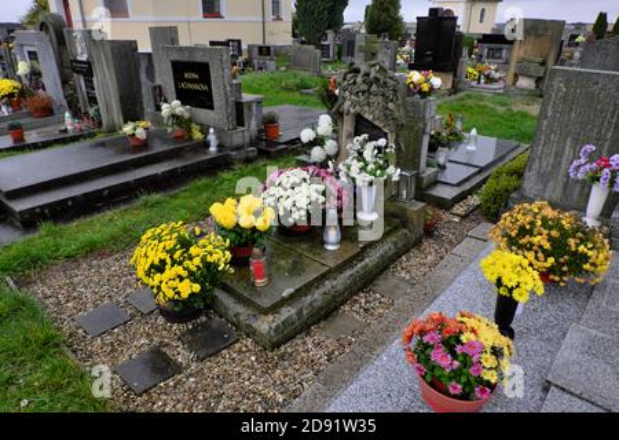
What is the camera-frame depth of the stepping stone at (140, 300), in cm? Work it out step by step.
Edges: (135, 290), (151, 312)
Real span parallel to the image plane ≈ 29.6 cm
Apparent span = √((151 - 135)² + (312 - 290)²) = 27 px
Focal length ≈ 410 px
Depth = focal length × real span / apparent span = 410 × 29.6 / 27 = 449.5 cm
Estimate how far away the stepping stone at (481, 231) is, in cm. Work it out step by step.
Edges: (467, 232), (489, 238)
Real span parallel to the image plane ≈ 32.1 cm
Apparent span = √((489 - 467)² + (238 - 232)²) = 23 px
Depth = focal length × real span / apparent span = 410 × 32.1 / 23 = 572.2 cm
